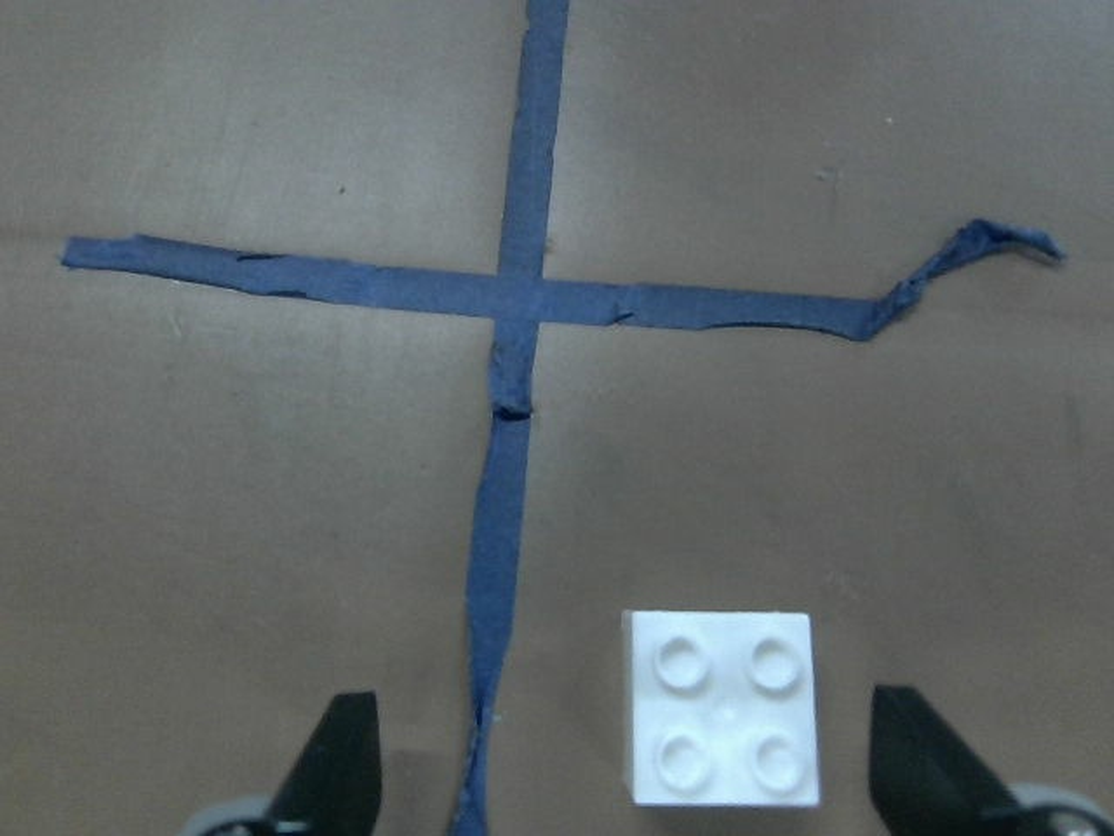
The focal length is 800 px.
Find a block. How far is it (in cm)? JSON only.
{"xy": [721, 704], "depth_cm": 14.3}
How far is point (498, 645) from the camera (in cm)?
16.3
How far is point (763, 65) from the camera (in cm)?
19.6
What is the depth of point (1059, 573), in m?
0.167
